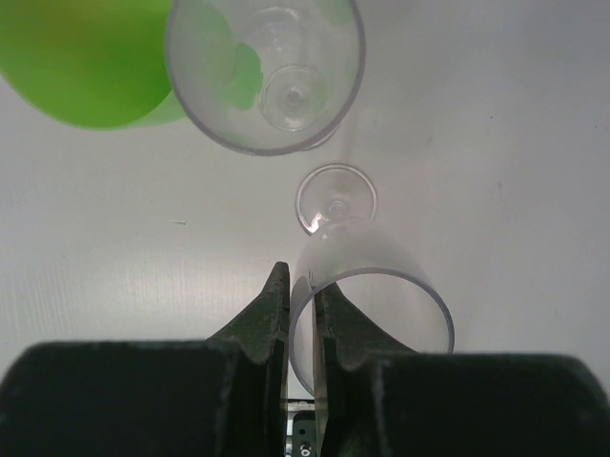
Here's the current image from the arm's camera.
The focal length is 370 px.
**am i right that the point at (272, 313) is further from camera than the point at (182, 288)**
No.

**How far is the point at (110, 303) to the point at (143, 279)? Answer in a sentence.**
The point at (143, 279) lies at a distance from the point at (110, 303) of about 42 millimetres.

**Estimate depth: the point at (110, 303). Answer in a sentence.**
In camera coordinates, the point at (110, 303) has a depth of 347 millimetres.

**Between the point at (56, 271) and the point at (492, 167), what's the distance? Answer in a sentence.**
The point at (56, 271) and the point at (492, 167) sit about 398 millimetres from each other.

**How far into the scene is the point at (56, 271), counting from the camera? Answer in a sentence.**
The image puts the point at (56, 271) at a depth of 340 millimetres.

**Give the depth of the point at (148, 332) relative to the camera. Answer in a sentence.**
The camera sees the point at (148, 332) at a depth of 353 millimetres.

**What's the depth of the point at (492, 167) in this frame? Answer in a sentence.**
The camera is separated from the point at (492, 167) by 310 millimetres.

